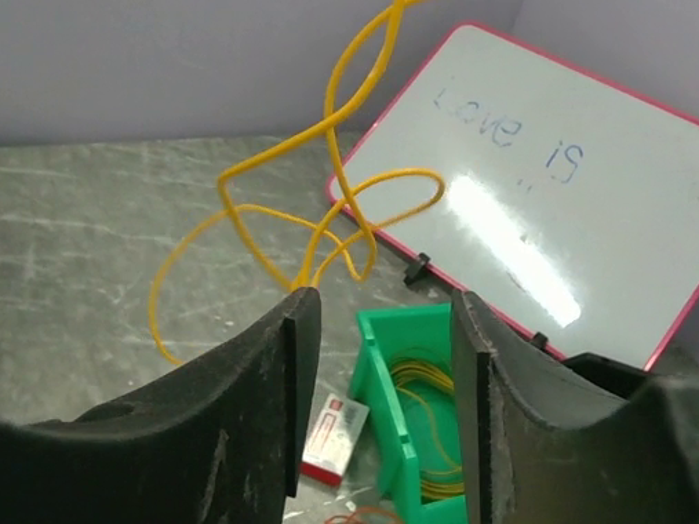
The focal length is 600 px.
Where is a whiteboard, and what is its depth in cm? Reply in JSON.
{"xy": [605, 193], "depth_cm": 64.3}
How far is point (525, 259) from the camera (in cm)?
63.8
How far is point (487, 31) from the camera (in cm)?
76.5
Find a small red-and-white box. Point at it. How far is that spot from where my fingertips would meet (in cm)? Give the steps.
Where the fingertips would meet: at (384, 304), depth ≈ 14.9 cm
Small red-and-white box: at (338, 425), depth ≈ 49.8 cm
Forward = object depth - fingertip depth = 49.8 - 14.9 = 34.9 cm
Right of the fingertips ≈ -5.2 cm
Down from the fingertips ≈ 14.5 cm
Distance = √(forward² + right² + down²) = √(34.9² + (-5.2)² + 14.5²) = 38.1 cm
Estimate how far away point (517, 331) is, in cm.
61.3
